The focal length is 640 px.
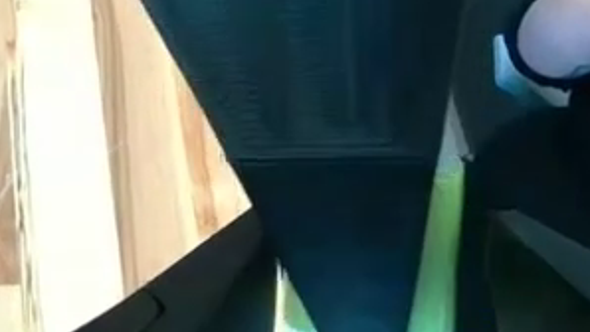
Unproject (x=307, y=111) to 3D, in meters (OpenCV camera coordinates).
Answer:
(0.002, -0.006, 0.071)

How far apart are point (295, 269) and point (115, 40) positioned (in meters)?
0.272

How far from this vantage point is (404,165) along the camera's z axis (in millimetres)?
74

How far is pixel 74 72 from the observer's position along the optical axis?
0.309 meters

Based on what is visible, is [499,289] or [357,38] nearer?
[357,38]

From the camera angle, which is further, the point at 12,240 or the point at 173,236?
the point at 173,236

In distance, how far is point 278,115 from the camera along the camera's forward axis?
7.2 cm

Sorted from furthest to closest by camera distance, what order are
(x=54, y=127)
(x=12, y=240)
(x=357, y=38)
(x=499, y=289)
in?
(x=54, y=127)
(x=12, y=240)
(x=499, y=289)
(x=357, y=38)

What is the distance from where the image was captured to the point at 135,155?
31.8 centimetres

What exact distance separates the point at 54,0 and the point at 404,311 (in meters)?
0.278

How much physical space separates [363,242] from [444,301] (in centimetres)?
2.6

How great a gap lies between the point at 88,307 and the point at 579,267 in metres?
0.236

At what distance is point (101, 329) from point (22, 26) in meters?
0.266

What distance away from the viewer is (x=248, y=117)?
73 mm

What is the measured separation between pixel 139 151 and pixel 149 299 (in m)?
0.254

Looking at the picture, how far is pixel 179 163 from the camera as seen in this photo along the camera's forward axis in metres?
0.335

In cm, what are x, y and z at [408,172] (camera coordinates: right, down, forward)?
(1.3, 0.1, 7.5)

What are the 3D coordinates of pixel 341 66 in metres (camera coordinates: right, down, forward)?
(0.005, -0.010, 0.067)

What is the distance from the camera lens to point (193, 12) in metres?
0.064

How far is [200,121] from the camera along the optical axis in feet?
1.161

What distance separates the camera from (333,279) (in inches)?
3.49

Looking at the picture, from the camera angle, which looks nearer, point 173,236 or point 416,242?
point 416,242

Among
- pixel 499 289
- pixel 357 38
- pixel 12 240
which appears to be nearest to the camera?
pixel 357 38
